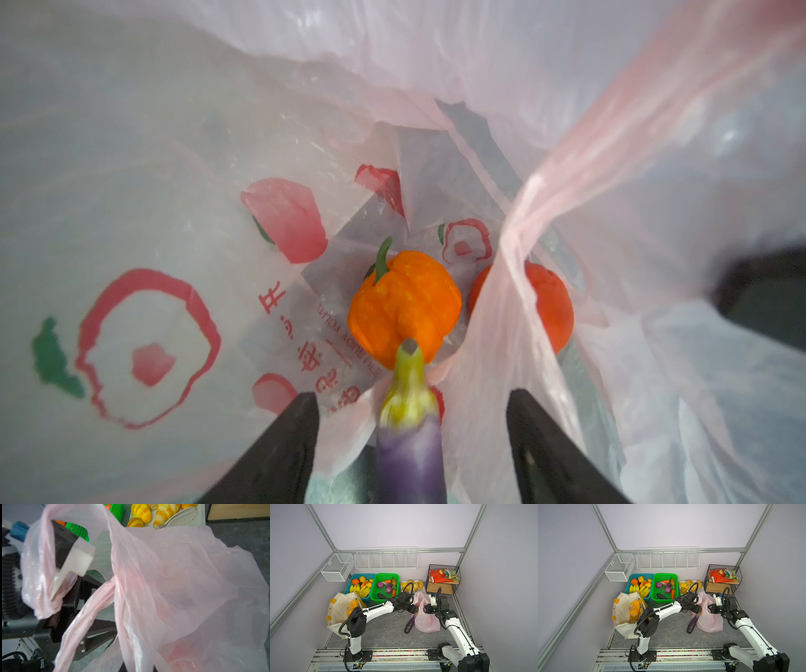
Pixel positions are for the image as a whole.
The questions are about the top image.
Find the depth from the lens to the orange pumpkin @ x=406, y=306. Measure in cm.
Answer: 16.0
